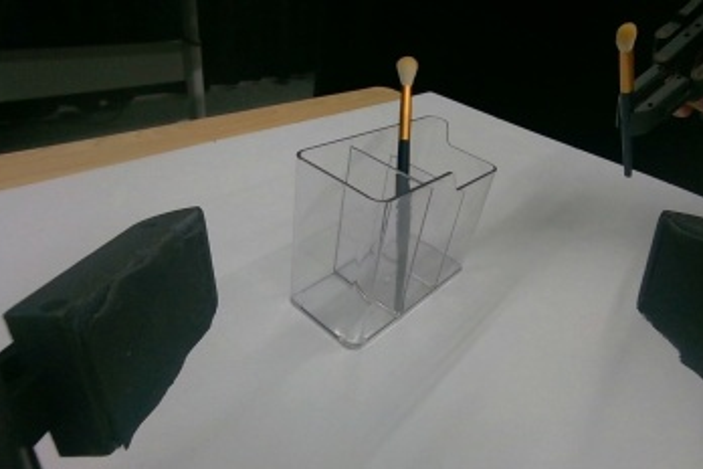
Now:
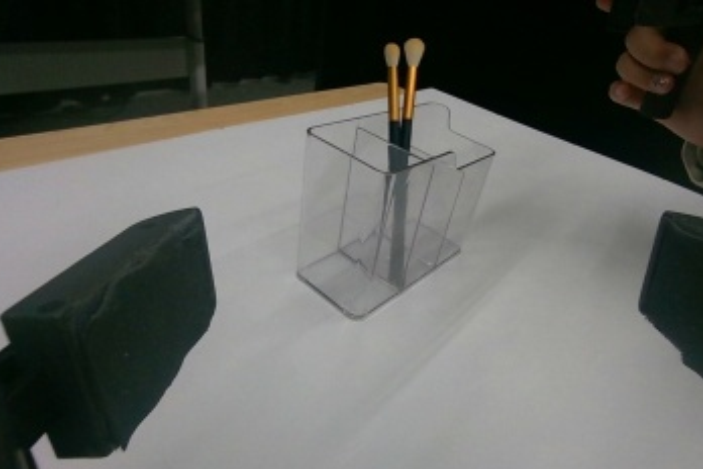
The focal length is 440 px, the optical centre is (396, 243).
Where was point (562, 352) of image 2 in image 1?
[570, 378]
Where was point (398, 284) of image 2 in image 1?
[397, 307]
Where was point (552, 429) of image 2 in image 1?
[562, 466]
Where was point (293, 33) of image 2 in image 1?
[291, 34]
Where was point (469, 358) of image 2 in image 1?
[473, 388]
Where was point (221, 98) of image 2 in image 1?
[218, 102]
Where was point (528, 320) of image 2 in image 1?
[534, 343]
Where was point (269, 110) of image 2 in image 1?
[264, 119]
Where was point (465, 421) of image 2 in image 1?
[469, 460]
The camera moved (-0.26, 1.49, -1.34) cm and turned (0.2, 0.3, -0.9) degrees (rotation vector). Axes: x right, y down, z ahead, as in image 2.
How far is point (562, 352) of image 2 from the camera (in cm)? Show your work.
Same point in image 1: (570, 378)
Lens distortion: small
With the camera's turn undone = (570, 378) rotated by (-0.2, -0.3, 0.9) degrees = (565, 382)
Disparity in y = 382 − 352 = 30 px
Pixels from centre = 382 − 243 = 139 px
Depth = (focal length × move down − pixels from centre × move ahead) / disparity = (440 × 1.49 − 139 × (-1.34)) / 30 = (655.6 − (-186.26)) / 30 = 841.86 / 30 = 28.1 cm
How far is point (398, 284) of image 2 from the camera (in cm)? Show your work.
Same point in image 1: (397, 307)
Lens distortion: small
With the camera's turn undone = (397, 307) rotated by (-0.2, -0.3, 0.9) degrees = (394, 309)
Disparity in y = 309 − 284 = 25 px
Pixels from centre = 309 − 243 = 66 px
Depth = (focal length × move down − pixels from centre × move ahead) / disparity = (440 × 1.49 − 66 × (-1.34)) / 25 = (655.6 − (-88.44)) / 25 = 744.04 / 25 = 29.8 cm
